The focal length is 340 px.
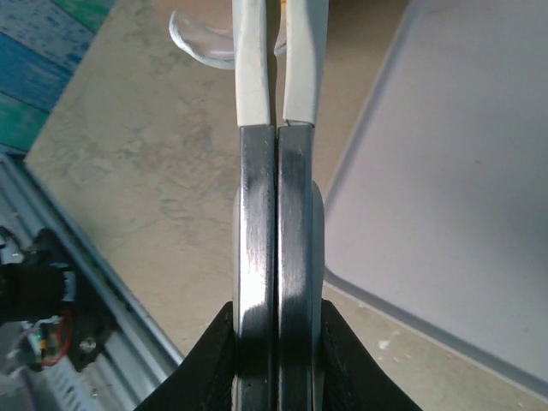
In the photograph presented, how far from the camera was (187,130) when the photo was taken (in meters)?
0.379

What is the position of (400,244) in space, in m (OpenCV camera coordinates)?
(0.093, 0.030, 0.248)

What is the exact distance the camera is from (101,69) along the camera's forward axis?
48.9 cm

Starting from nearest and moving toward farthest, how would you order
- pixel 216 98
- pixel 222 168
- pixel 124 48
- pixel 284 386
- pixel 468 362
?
pixel 284 386
pixel 468 362
pixel 222 168
pixel 216 98
pixel 124 48

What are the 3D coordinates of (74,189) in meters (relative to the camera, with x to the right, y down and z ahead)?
(-0.271, -0.019, 0.453)

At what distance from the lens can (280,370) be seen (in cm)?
7.6

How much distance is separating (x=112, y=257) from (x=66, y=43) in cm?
39.9

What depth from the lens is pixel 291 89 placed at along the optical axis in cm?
7.7

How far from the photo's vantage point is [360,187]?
271mm

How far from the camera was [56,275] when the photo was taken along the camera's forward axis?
0.381 metres

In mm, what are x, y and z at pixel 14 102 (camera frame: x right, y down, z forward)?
(-422, -165, 540)

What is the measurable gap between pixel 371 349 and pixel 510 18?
0.875ft

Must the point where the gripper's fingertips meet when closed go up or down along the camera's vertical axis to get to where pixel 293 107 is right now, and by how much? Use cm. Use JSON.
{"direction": "up", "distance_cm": 5.5}

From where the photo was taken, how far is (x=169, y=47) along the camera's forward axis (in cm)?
42.9

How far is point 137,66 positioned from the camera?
0.451m

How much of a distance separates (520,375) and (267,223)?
21.8 cm

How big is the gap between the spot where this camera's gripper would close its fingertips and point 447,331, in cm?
17.8

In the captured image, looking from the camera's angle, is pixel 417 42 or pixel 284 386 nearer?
pixel 284 386

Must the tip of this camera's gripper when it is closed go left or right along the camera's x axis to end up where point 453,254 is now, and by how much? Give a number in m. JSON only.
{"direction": "right", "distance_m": 0.122}

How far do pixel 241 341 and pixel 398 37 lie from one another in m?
0.294

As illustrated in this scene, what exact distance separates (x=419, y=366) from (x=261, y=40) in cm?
23.4

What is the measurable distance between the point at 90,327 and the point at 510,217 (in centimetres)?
40.8

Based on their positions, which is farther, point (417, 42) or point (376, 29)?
point (376, 29)

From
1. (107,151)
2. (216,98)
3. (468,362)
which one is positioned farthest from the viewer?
(107,151)

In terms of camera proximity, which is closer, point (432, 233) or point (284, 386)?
point (284, 386)

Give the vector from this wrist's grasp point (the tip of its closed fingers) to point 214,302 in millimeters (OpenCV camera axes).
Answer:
(-57, 59, 216)

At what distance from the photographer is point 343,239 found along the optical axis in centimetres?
26.7
